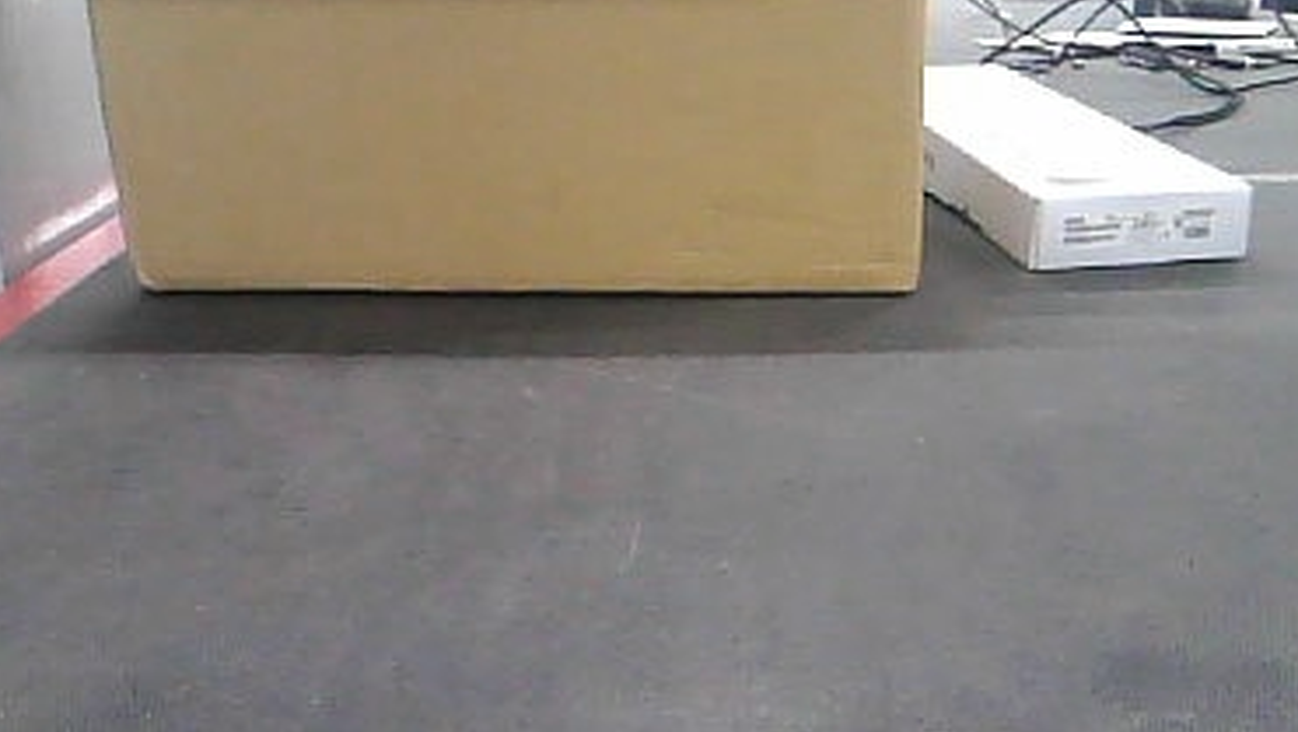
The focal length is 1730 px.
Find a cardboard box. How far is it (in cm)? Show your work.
Location: (404, 61)
Edge pixels: (99, 63), (918, 63)
Size in pixels = 918 - 99 = 819 px
Actual size ≈ 44.3 cm
Depth = focal length × actual size / size in pixels = 1730 × 44.3 / 819 = 93.6 cm
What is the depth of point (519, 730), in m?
0.517
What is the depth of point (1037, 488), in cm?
70.2
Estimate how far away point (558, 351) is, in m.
0.896
